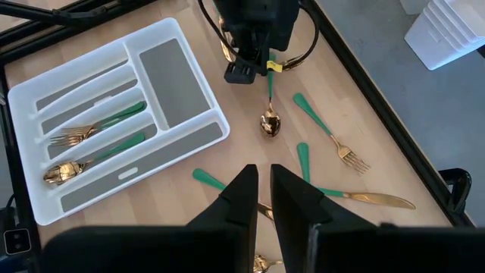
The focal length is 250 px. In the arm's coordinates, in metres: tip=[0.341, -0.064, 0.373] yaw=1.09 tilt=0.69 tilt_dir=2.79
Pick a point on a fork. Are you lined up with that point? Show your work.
Fork: at (338, 144)
Going straight down, the gripper lands at: (270, 210)
Error right in the image ≈ 0.139 m
Error up in the image ≈ 0.124 m
Image right, in the arm's axes = (cos(yaw), sin(yaw)) = (cos(1.09), sin(1.09)) = (0.462, 0.887)
Image up, in the arm's axes = (-sin(yaw), cos(yaw)) = (-0.887, 0.462)
Move = error right × image right + error up × image up = 0.139 × (0.462, 0.887) + 0.124 × (-0.887, 0.462) = (-0.046, 0.181) m
Target = tip + move = (0.341, -0.064) + (-0.046, 0.181) = (0.295, 0.117) m
Distance to move = √((-0.046)² + 0.181²) = 0.187 m
Lined up (within 0.02 m)? 0.187 ≥ 0.02, so no
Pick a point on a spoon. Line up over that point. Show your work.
Spoon: at (270, 120)
Going straight down, the gripper lands at: (270, 210)
Error right in the image ≈ 0.005 m
Error up in the image ≈ 0.175 m
Image right, in the arm's axes = (cos(yaw), sin(yaw)) = (cos(1.09), sin(1.09)) = (0.462, 0.887)
Image up, in the arm's axes = (-sin(yaw), cos(yaw)) = (-0.887, 0.462)
Move = error right × image right + error up × image up = 0.005 × (0.462, 0.887) + 0.175 × (-0.887, 0.462) = (-0.153, 0.085) m
Target = tip + move = (0.341, -0.064) + (-0.153, 0.085) = (0.188, 0.021) m
Distance to move = √((-0.153)² + 0.085²) = 0.175 m
Lined up before the move (within 0.02 m)? 0.175 ≥ 0.02, so no
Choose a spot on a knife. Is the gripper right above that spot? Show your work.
Knife: at (372, 199)
Going straight down, the gripper lands at: (270, 210)
Error right in the image ≈ 0.190 m
Error up in the image ≈ 0.019 m
Image right, in the arm's axes = (cos(yaw), sin(yaw)) = (cos(1.09), sin(1.09)) = (0.462, 0.887)
Image up, in the arm's axes = (-sin(yaw), cos(yaw)) = (-0.887, 0.462)
Move = error right × image right + error up × image up = 0.190 × (0.462, 0.887) + 0.019 × (-0.887, 0.462) = (0.071, 0.177) m
Target = tip + move = (0.341, -0.064) + (0.071, 0.177) = (0.412, 0.113) m
Distance to move = √(0.071² + 0.177²) = 0.191 m
Lined up (within 0.02 m)? 0.191 ≥ 0.02, so no
